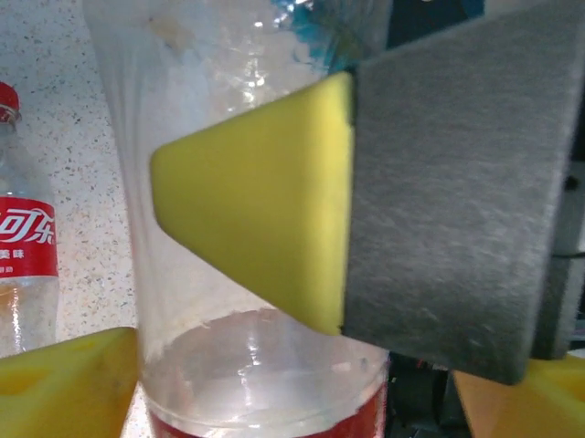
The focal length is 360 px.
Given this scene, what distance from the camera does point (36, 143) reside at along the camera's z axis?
10.39 inches

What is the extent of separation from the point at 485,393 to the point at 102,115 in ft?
1.071

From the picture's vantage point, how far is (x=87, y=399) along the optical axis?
0.223 ft

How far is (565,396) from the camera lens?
0.063m

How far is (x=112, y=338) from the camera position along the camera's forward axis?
0.265ft

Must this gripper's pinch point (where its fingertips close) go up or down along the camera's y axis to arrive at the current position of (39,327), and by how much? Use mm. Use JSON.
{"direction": "down", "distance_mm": 39}

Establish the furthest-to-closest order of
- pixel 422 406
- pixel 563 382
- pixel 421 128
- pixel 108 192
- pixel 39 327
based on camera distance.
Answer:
1. pixel 422 406
2. pixel 108 192
3. pixel 39 327
4. pixel 563 382
5. pixel 421 128

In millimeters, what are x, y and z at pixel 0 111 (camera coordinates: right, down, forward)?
(-185, -68, 224)

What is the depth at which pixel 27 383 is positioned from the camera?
0.070 m

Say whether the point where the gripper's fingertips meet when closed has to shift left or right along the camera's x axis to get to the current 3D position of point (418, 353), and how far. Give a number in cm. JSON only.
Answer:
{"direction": "right", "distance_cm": 1.7}

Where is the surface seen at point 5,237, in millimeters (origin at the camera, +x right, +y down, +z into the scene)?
(-155, 10, 190)

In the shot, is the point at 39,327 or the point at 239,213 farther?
the point at 39,327

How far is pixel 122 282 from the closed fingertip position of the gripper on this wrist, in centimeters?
22.9

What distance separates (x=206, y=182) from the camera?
2.18 inches

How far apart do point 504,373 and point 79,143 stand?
12.55 inches

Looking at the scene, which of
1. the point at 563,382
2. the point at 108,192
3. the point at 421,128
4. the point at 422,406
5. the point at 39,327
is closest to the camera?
the point at 421,128

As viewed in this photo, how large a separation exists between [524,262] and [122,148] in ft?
1.036

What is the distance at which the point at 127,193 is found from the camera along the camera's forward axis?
0.295 metres

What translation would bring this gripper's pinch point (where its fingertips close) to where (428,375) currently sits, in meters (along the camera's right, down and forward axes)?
(0.146, 0.136, 0.290)

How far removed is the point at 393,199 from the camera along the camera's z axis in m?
0.047

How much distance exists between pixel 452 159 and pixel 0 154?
0.310 metres

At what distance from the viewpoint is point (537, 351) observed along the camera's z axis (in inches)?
2.54

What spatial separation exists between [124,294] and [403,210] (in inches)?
11.00

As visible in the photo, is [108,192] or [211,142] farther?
[108,192]

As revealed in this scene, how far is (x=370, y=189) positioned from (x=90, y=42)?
13.95 inches

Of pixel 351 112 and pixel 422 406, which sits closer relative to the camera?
pixel 351 112

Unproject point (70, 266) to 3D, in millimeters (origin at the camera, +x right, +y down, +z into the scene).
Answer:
(-162, 36, 258)
